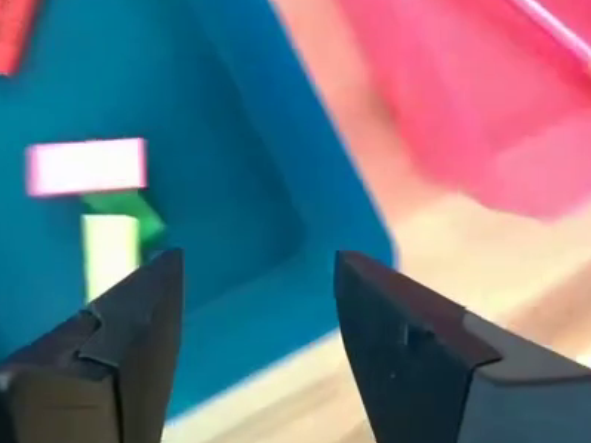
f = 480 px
If only the left half of the picture were blacked out, would the green eraser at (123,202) be mostly blacked out too?

yes

To place a caption next to the green eraser inside the gap between the green eraser and the gripper, should it sit to the left or right of the green eraser?

right

On which side should I place a label so it sits over the pink bin at (519,132), left or right?

right

